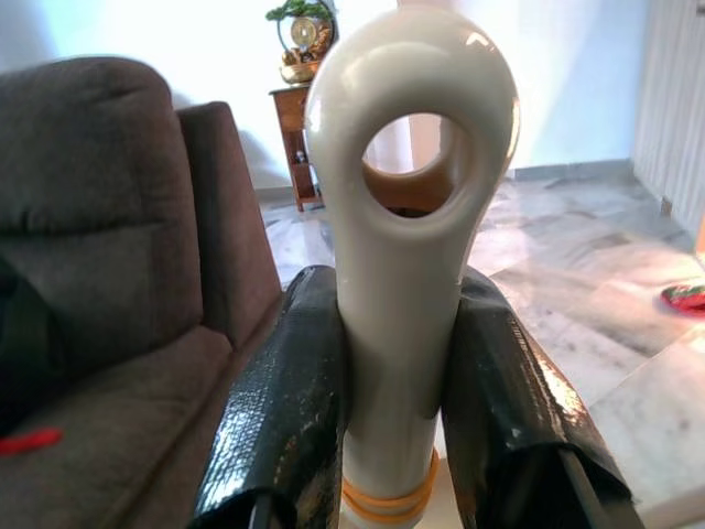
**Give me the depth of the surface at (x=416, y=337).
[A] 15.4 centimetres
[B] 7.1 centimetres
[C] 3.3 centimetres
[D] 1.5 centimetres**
[B] 7.1 centimetres

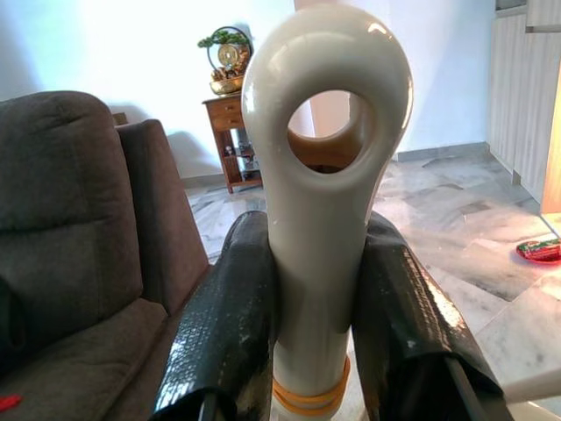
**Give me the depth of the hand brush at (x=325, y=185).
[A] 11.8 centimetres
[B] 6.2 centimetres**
[B] 6.2 centimetres

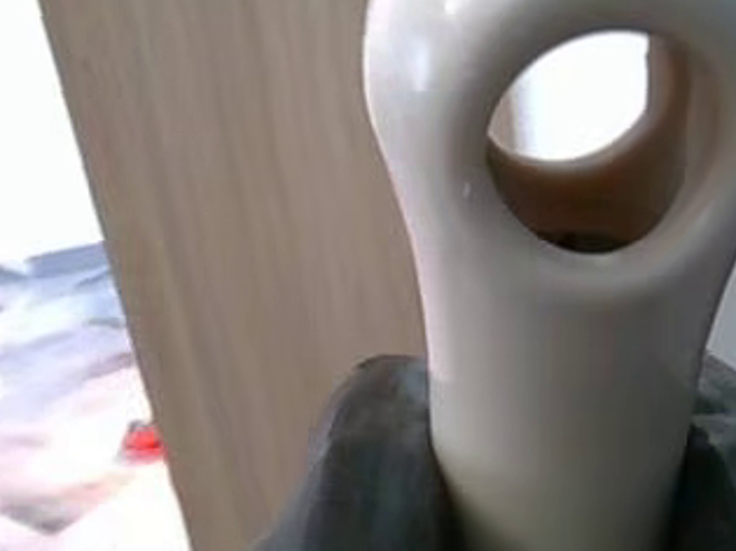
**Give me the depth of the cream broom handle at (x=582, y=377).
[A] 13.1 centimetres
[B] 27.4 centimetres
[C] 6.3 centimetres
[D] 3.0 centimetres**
[C] 6.3 centimetres

